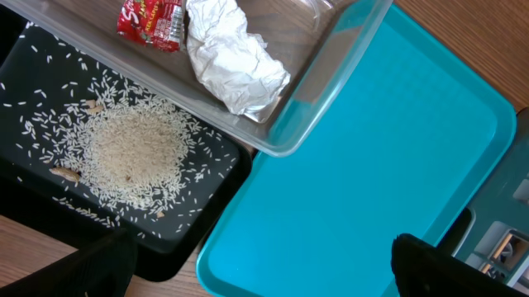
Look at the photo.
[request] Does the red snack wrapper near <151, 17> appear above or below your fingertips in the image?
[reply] above
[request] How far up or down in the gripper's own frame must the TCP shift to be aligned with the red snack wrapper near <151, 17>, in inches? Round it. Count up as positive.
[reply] 3
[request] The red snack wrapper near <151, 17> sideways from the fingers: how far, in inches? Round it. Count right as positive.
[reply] -4
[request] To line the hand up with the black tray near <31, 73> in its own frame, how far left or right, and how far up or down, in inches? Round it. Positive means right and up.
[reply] (-9, 1)
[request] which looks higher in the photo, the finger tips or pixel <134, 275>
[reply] the finger tips
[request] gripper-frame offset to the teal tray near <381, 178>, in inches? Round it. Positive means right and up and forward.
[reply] (6, -5, 9)
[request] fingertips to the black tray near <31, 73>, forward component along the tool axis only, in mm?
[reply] 198
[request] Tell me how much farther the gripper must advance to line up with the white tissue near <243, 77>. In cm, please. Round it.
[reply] 19
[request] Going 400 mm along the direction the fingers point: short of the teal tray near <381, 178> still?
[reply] no
